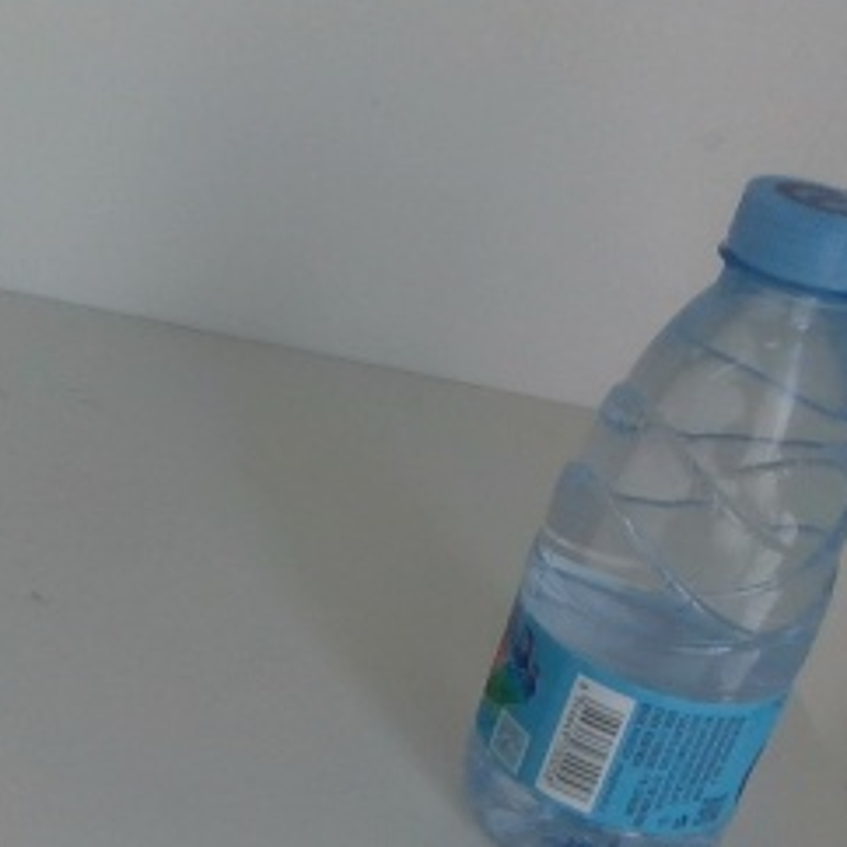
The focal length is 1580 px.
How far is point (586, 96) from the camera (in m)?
0.590
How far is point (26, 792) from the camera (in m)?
0.386
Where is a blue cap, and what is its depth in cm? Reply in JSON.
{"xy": [810, 232], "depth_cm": 31.7}
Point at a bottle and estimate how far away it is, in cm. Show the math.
Location: (670, 610)
Opposite edges: (562, 481), (830, 585)
Span in pixels = √((830 - 562)² + (585 - 481)²) = 287 px
Actual span ≈ 6.2 cm
Distance = focal length × actual span / span in pixels = 1580 × 6.2 / 287 = 34.1 cm
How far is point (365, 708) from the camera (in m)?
0.447
